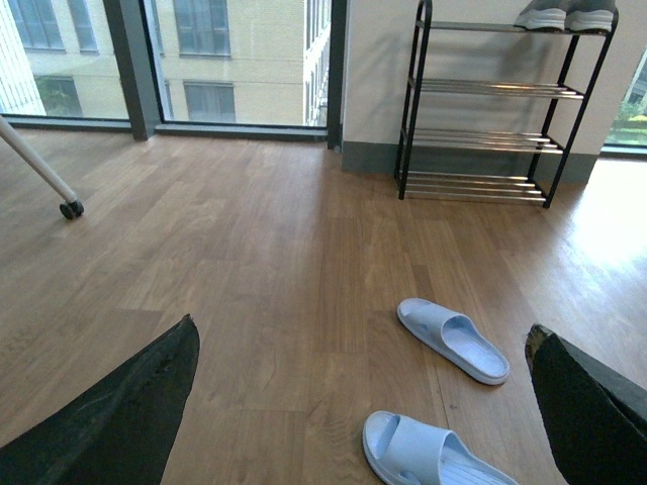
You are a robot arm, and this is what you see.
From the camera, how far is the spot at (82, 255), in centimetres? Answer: 99.2cm
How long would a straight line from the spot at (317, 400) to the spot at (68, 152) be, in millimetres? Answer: 1523mm
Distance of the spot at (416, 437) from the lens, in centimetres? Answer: 53.5cm
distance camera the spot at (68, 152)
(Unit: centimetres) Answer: 160.0cm
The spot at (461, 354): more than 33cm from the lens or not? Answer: yep
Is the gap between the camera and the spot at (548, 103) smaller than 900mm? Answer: nope
